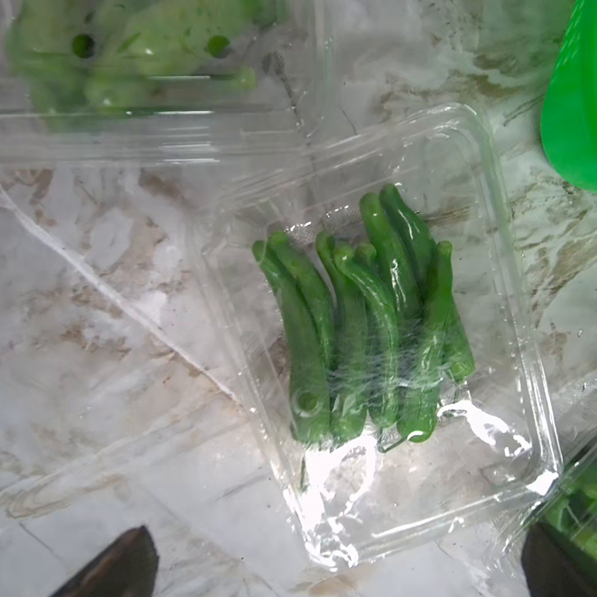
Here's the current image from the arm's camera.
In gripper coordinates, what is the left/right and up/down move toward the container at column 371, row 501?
20 mm to the right, 116 mm down
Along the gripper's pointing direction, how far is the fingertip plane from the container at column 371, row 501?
Approximately 109 mm
